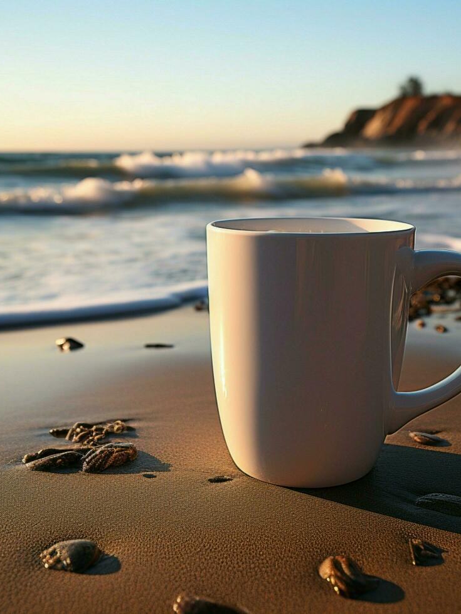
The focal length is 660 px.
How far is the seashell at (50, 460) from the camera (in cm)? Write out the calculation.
Edges: (26, 466), (83, 455)
Actual size ≈ 2.7 cm
Size in the image = √((83 - 26)² + (466 - 455)²) = 58 px
Depth = focal length · actual size / size in the image = 660 · 2.7 / 58 = 30.7 cm
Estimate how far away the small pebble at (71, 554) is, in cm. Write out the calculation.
Edges: (40, 555), (101, 555)
Actual size ≈ 2.1 cm
Size in the image = 101 - 40 = 61 px
Depth = focal length · actual size / size in the image = 660 · 2.1 / 61 = 22.7 cm
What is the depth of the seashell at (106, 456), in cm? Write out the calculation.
Edges: (82, 466), (137, 450)
Actual size ≈ 2.7 cm
Size in the image = √((137 - 82)² + (466 - 450)²) = 57 px
Depth = focal length · actual size / size in the image = 660 · 2.7 / 57 = 31.3 cm
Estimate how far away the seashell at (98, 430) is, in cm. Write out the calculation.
Edges: (52, 435), (134, 429)
Actual size ≈ 4.4 cm
Size in the image = √((134 - 52)² + (435 - 429)²) = 82 px
Depth = focal length · actual size / size in the image = 660 · 4.4 / 82 = 35.4 cm
